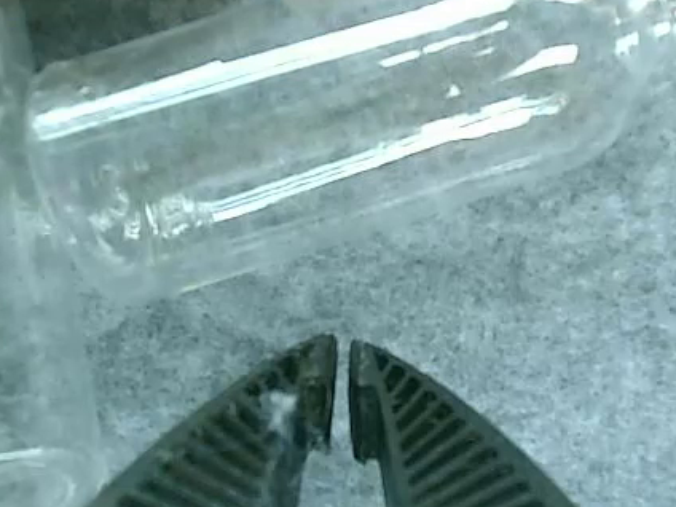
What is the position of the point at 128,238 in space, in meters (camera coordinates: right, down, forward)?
(-0.041, -0.003, 0.145)

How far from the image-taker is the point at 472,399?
134 mm

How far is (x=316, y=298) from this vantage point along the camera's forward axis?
0.139 m

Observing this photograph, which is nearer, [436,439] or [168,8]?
[436,439]

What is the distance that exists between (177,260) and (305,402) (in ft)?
0.160

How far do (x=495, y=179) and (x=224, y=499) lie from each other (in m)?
0.078

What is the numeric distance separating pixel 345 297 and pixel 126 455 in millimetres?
51

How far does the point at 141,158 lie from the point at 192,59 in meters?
0.022

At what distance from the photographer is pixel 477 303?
13.5cm

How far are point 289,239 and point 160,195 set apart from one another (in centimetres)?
2.7

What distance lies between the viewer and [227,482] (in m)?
0.093

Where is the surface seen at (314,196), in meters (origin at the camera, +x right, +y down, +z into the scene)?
(-0.005, -0.011, 0.141)

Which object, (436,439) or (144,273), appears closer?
(436,439)

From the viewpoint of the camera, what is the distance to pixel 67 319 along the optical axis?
14.5cm

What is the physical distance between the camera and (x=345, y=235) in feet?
0.458

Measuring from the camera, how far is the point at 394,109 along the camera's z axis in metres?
0.141

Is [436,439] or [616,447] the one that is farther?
[616,447]

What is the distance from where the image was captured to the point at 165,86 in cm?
14.6

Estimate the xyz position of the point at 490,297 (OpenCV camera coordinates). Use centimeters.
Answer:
(2.9, 0.8, 13.5)

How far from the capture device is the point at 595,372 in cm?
13.2

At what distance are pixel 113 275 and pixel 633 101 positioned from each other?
0.350 ft
